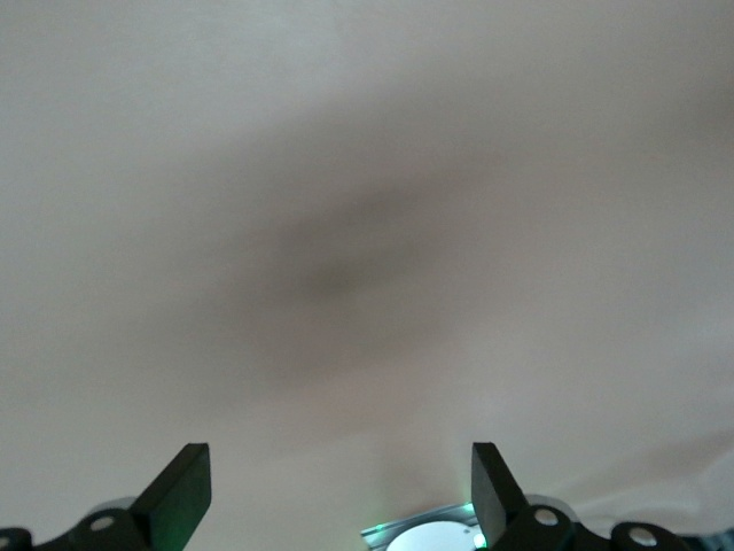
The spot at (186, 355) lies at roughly 49.0 cm from the camera.
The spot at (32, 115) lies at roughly 37.0 cm from the camera.
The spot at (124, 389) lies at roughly 50.1 cm from the camera.
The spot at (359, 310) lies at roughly 48.8 cm from the camera.
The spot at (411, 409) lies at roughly 56.0 cm from the camera.
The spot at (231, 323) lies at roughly 47.7 cm from the camera.
